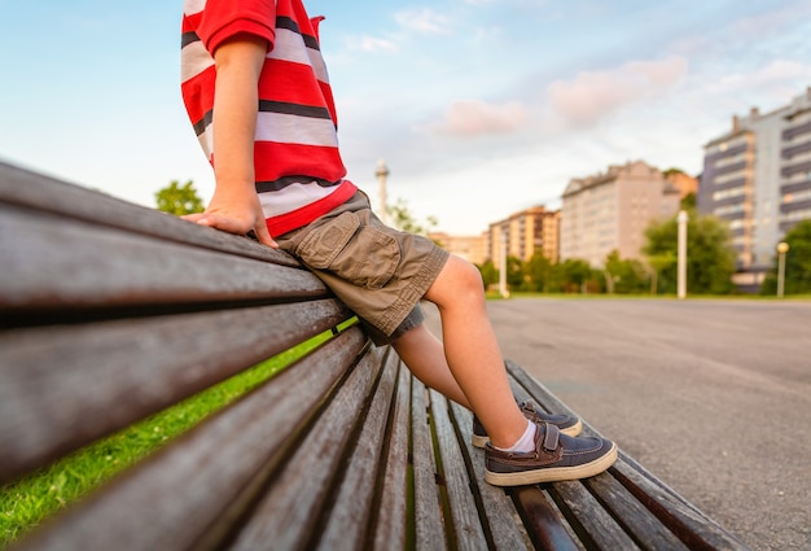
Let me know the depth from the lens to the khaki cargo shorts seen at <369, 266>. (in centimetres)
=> 82
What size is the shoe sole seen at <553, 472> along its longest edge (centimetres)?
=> 18
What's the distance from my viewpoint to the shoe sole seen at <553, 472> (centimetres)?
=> 86
